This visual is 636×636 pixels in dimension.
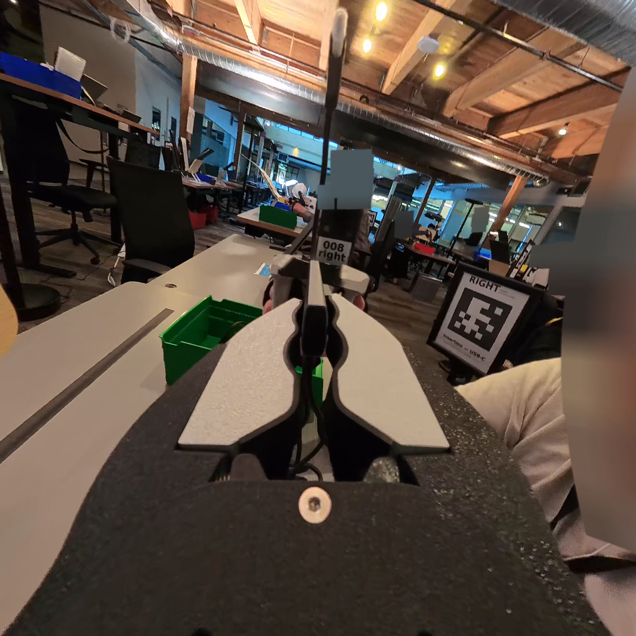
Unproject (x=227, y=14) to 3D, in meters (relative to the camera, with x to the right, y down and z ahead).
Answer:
(-1.552, -5.176, 4.554)

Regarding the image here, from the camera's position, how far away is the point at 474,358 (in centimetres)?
84.8

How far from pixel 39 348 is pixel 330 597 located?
25.93 inches

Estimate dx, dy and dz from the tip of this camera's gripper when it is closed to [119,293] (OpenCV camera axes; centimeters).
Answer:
(-52.9, -5.7, 56.9)

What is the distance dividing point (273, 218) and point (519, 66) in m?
4.01

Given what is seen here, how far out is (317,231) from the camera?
1.013ft

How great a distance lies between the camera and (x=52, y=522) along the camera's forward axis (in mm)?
276

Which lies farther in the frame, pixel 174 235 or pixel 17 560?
pixel 174 235

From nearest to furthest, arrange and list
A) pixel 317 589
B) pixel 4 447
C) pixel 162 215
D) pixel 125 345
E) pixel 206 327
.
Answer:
1. pixel 317 589
2. pixel 4 447
3. pixel 125 345
4. pixel 206 327
5. pixel 162 215

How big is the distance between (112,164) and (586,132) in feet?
24.31

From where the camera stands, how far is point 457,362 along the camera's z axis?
2.951 ft

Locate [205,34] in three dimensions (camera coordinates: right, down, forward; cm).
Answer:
(-192.9, -486.2, 457.8)

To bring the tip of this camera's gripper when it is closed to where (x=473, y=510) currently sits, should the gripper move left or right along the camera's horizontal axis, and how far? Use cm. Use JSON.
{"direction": "right", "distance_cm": 3.2}

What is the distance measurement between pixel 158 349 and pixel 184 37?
20.930 feet

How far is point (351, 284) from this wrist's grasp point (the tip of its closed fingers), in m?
0.05

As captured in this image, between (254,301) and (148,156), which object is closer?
(254,301)

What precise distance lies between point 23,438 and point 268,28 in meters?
6.76

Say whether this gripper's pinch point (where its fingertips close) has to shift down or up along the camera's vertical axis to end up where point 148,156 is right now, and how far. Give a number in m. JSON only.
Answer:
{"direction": "up", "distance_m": 2.359}

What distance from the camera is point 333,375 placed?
0.08 m

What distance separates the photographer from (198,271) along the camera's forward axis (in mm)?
1088

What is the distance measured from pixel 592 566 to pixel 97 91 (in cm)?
330.8

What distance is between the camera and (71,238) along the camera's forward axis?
2415mm

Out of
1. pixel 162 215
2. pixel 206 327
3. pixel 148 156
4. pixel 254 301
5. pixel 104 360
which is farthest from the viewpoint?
pixel 148 156

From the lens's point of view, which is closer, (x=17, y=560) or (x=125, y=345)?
(x=17, y=560)

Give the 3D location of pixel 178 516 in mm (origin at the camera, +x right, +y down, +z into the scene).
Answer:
(-25, 35, 47)

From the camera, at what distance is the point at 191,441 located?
6.4 cm

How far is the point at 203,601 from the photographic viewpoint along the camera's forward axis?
3.9 centimetres
